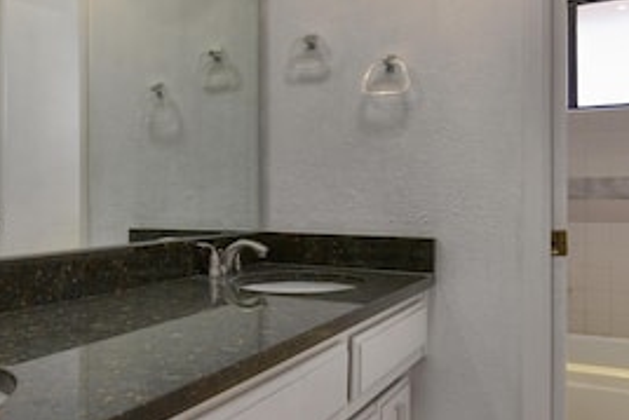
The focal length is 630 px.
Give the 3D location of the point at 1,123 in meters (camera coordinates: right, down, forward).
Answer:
(-0.53, -0.15, 0.98)

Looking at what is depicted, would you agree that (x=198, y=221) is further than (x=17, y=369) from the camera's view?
Yes

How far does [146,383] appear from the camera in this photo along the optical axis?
655 millimetres

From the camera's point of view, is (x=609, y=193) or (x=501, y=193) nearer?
(x=501, y=193)

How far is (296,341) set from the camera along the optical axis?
0.89 meters

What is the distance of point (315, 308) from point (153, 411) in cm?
51

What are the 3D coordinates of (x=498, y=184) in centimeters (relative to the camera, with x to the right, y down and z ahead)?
(41, -6, 151)

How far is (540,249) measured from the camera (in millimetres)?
1470

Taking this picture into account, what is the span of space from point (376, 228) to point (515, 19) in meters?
0.58

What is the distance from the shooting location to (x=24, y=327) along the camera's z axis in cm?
89

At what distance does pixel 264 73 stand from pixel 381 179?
1.47 feet

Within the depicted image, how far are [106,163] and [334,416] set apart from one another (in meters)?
0.67

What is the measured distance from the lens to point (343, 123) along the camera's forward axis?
1655 millimetres

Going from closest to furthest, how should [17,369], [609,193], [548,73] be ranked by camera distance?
1. [17,369]
2. [548,73]
3. [609,193]

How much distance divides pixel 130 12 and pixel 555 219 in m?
1.05

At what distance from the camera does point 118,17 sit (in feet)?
4.20

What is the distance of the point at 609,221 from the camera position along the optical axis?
9.57ft

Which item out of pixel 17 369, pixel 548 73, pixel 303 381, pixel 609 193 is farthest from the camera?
pixel 609 193

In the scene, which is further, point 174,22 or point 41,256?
point 174,22

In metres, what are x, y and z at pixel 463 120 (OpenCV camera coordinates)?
(0.34, -0.21, 1.53)

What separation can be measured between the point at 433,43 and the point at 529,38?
0.22m

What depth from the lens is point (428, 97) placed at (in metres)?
1.56

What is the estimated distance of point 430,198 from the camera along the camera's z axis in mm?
1574
